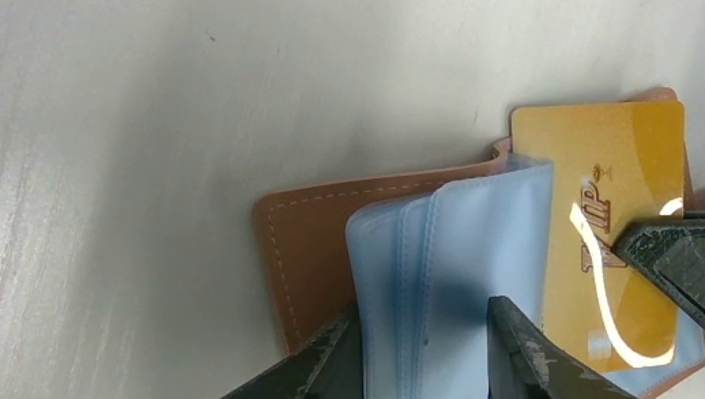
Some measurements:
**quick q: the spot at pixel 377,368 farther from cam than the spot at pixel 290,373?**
yes

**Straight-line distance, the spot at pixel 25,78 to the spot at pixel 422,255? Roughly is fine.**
4in

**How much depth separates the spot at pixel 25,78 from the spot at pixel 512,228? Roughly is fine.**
1in

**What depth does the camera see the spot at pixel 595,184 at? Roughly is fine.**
7in

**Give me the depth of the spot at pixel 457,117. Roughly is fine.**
6in

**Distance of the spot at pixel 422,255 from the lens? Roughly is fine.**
6in

